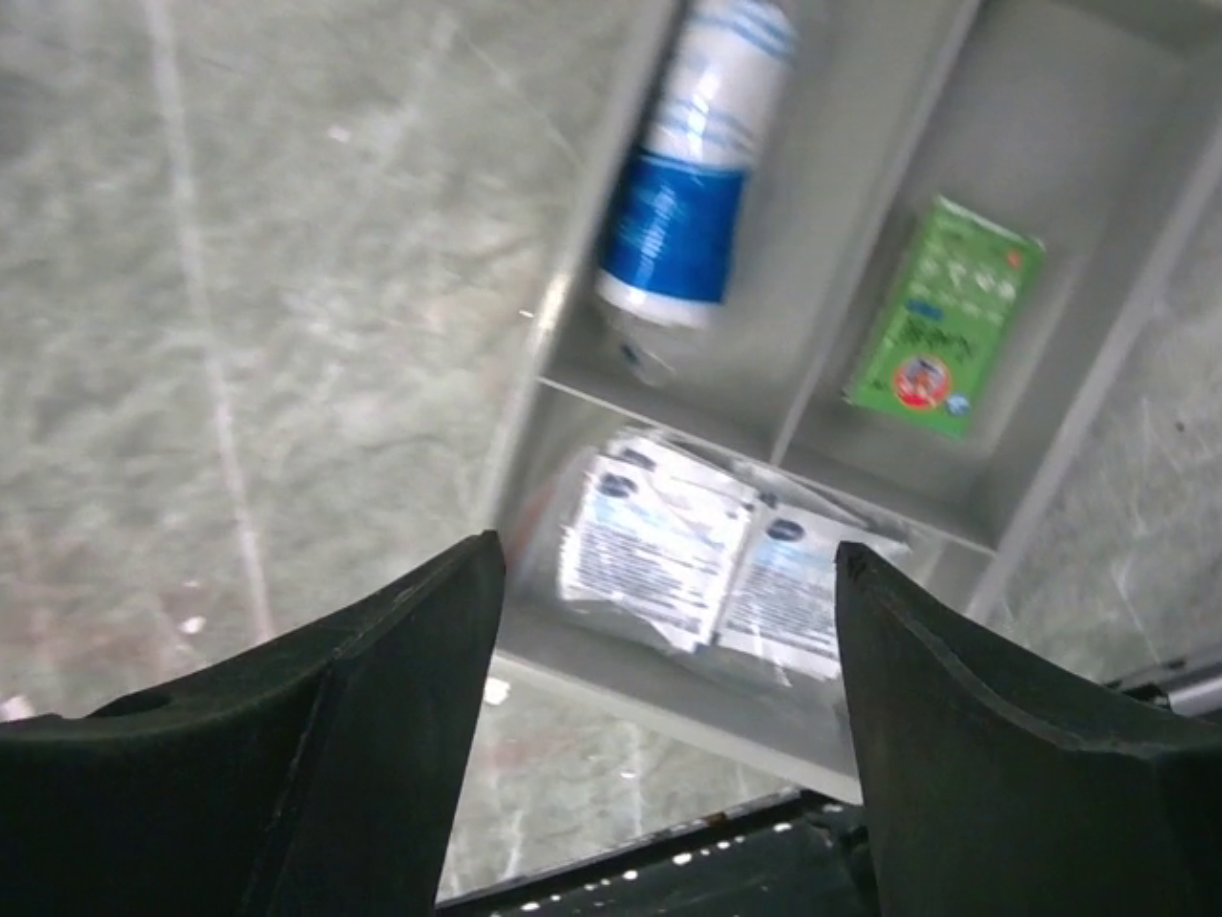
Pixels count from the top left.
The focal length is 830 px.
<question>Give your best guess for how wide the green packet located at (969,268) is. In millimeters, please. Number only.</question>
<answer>32</answer>
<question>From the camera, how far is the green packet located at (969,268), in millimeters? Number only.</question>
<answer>221</answer>
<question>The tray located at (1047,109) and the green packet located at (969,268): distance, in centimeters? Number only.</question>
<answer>5.1</answer>
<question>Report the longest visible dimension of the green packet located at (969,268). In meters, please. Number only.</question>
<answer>0.056</answer>
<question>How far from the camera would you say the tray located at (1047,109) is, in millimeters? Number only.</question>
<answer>226</answer>
